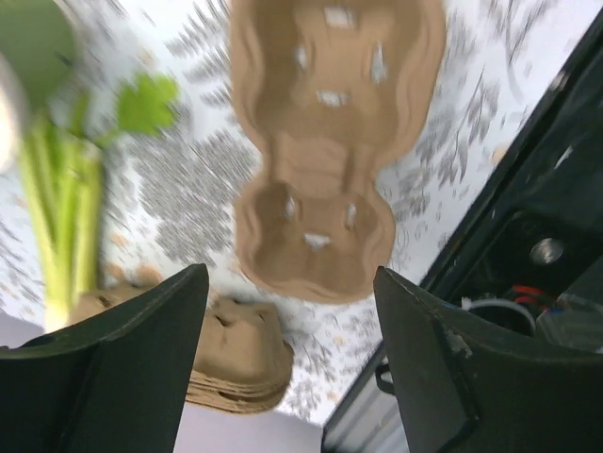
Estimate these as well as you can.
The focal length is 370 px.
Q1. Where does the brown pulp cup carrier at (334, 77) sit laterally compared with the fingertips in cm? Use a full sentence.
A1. Centering the tool tip on the brown pulp cup carrier at (334, 77) calls for a sideways translation of 2.5 centimeters to the right.

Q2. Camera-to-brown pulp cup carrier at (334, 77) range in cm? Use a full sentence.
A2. The brown pulp cup carrier at (334, 77) has a depth from the camera of 22.7 centimeters.

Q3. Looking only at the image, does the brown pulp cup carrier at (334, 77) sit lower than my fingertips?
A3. No.

